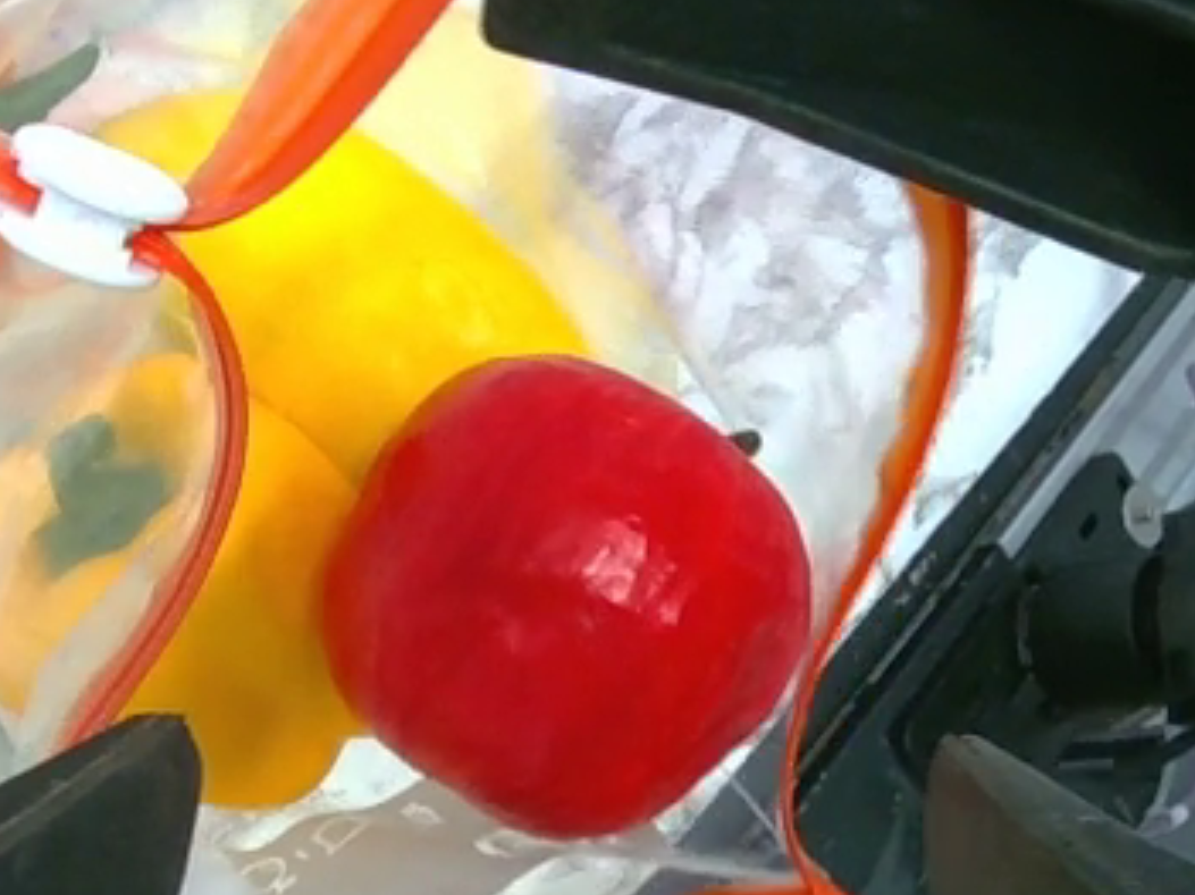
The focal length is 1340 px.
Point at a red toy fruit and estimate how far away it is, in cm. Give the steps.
Location: (570, 570)
Opposite edges: (375, 471), (755, 724)
Apparent size = √((755 − 375)² + (724 − 471)²) = 457 px
Physical size ≈ 7.3 cm
Distance = focal length × physical size ÷ apparent size = 1340 × 7.3 ÷ 457 = 21.4 cm
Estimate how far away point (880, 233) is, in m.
0.547
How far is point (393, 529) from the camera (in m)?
0.210
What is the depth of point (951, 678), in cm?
52.9
